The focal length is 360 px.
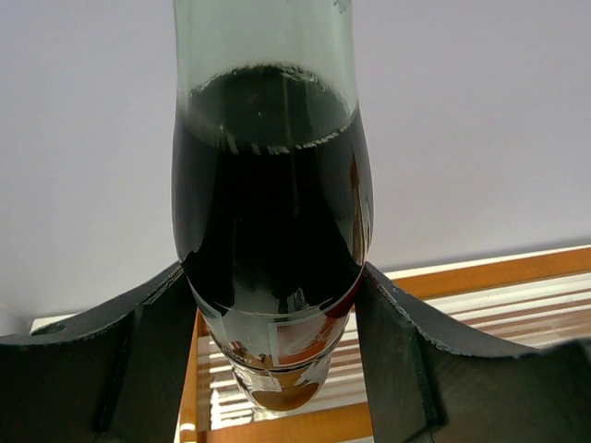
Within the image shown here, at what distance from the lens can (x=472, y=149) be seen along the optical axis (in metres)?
0.42

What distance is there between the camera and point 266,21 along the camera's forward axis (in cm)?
6.6

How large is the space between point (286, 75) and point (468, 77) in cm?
33.4

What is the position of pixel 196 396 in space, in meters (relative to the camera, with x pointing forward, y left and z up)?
(0.232, 0.063, -0.112)

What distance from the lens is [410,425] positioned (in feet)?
0.24

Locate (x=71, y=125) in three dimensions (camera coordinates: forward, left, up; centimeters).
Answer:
(32.5, 20.2, 9.0)

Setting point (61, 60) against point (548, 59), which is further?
point (548, 59)

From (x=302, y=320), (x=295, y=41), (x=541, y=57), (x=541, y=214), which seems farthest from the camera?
(x=541, y=214)

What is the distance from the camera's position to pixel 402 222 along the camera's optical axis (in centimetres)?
51.9

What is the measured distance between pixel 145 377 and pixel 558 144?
1.679 ft

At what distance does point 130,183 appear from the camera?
1.280 ft

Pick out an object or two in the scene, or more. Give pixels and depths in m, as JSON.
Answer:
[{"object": "dark cola bottle", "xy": [272, 232], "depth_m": 0.085}]

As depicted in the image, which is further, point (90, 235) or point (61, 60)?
point (90, 235)

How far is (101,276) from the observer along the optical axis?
52.8 cm

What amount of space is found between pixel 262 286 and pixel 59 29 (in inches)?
11.15

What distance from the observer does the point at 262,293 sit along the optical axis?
0.314 ft

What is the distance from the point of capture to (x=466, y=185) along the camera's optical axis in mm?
471
